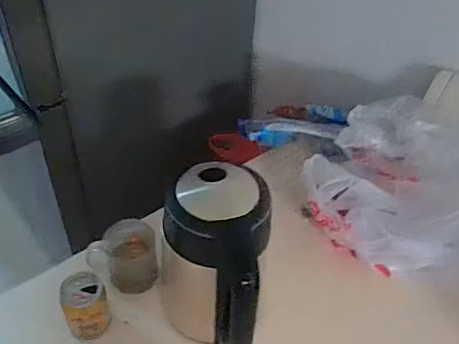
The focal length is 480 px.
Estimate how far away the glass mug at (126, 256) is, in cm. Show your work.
Edges: (127, 218), (127, 294)
Actual size ≈ 11.9 cm
Size in pixels = 294 - 218 = 76 px
Depth = focal length · actual size / size in pixels = 480 · 11.9 / 76 = 75.2 cm
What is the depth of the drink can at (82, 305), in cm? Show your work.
Edges: (85, 271), (85, 340)
Actual size ≈ 10.0 cm
Size in pixels = 340 - 271 = 69 px
Depth = focal length · actual size / size in pixels = 480 · 10.0 / 69 = 69.6 cm
